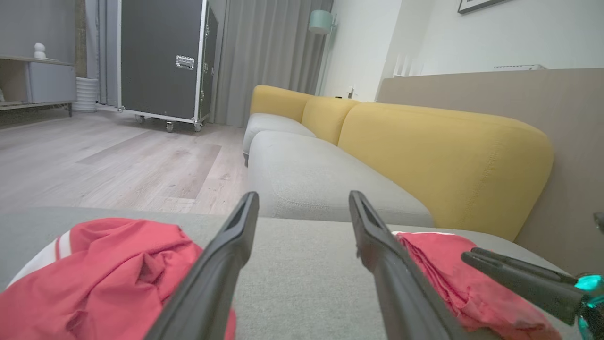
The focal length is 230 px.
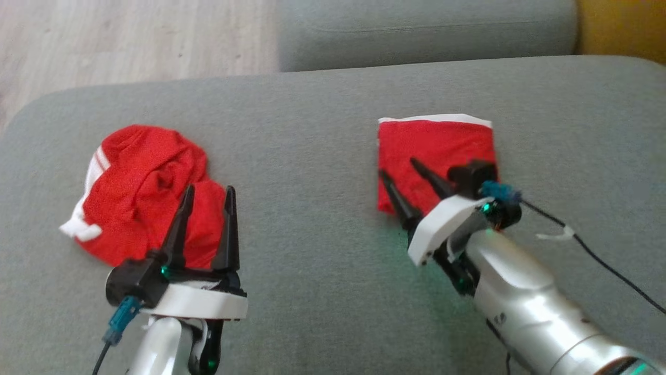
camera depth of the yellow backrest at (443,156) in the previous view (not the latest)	0.81 metres
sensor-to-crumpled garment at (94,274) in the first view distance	0.18 metres
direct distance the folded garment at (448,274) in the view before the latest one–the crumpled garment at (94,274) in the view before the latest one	0.35 metres
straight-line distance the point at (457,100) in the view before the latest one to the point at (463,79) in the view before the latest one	0.11 metres
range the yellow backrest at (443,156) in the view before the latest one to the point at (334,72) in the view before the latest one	2.42 metres
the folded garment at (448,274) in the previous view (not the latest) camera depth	0.26 metres
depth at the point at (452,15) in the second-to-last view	1.55 metres
